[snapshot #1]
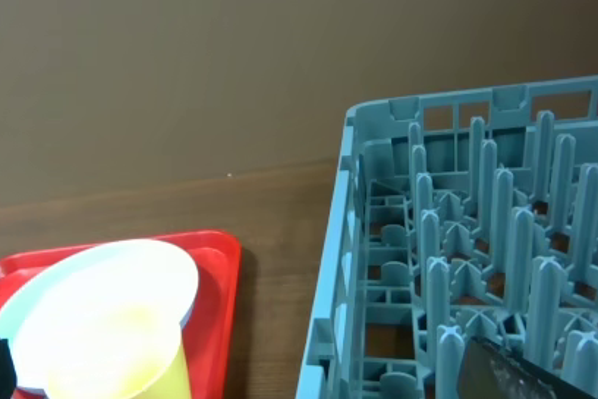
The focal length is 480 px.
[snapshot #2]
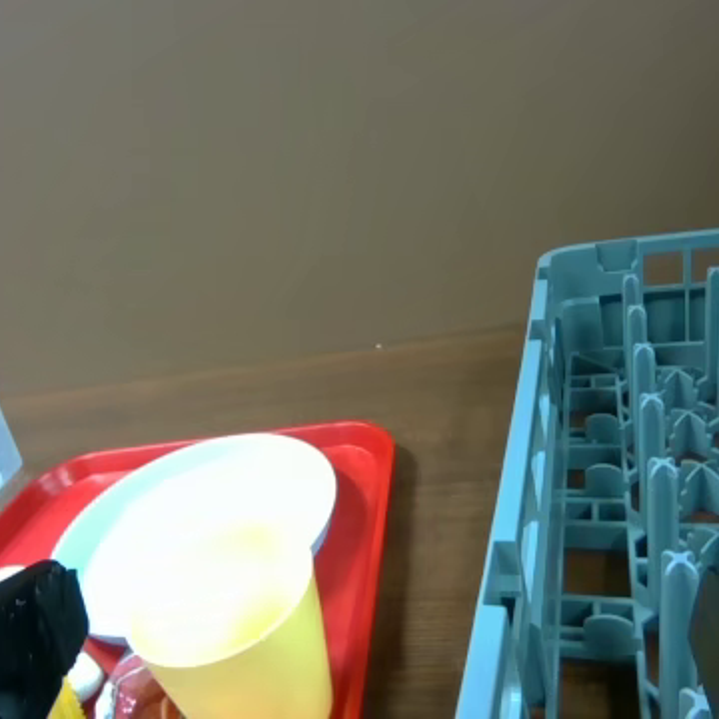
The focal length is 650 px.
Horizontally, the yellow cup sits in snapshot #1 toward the left.
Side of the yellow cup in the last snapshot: left.
